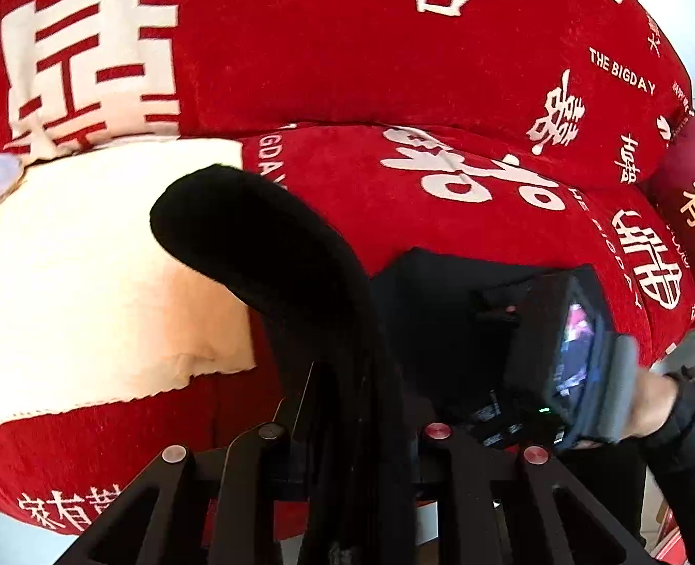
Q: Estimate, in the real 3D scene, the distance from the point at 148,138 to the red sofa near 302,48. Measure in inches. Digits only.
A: 10.4
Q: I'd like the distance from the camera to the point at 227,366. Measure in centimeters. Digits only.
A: 26.5
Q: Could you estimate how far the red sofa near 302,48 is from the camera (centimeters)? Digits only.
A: 33.6
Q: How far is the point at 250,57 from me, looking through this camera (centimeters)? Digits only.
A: 33.5
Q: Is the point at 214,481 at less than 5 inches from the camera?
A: Yep.
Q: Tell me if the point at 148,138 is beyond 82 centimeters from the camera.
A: Nope.
